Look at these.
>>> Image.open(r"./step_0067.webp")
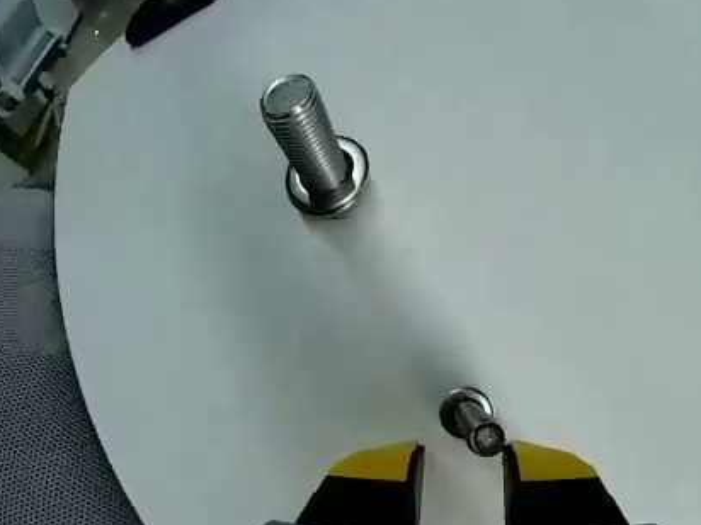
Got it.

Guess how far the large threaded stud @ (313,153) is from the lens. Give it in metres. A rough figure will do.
0.12 m

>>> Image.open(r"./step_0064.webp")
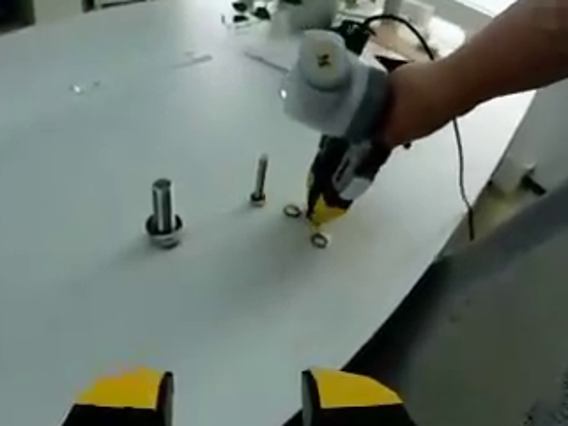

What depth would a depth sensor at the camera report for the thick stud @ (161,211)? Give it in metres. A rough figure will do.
0.32 m

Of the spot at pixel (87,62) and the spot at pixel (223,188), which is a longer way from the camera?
the spot at pixel (87,62)

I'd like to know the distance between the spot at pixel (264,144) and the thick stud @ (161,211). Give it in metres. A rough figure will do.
0.22 m

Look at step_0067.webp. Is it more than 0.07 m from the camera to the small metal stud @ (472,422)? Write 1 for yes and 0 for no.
1

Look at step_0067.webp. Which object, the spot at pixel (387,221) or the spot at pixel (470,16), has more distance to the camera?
the spot at pixel (470,16)

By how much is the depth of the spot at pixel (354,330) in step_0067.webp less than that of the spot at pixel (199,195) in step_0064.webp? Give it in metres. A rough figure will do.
0.27 m

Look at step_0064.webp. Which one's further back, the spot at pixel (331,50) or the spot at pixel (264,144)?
the spot at pixel (264,144)

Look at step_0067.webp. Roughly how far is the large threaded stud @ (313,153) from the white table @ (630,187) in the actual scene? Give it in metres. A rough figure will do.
0.14 m

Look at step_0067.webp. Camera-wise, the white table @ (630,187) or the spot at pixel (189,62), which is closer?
the white table @ (630,187)

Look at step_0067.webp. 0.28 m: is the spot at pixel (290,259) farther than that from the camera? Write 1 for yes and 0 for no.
0

